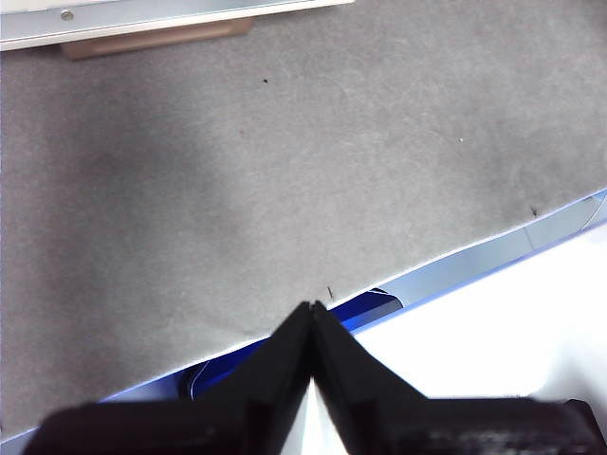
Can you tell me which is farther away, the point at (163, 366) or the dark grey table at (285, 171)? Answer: The dark grey table at (285, 171)
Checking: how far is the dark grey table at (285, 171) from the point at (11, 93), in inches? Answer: Roughly 7.5 in
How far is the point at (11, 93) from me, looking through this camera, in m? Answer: Roughly 0.285 m
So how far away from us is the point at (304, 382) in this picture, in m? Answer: Roughly 0.109 m
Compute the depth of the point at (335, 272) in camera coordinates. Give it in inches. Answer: Roughly 13.0 in
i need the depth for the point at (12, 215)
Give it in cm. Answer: Roughly 27.2 cm
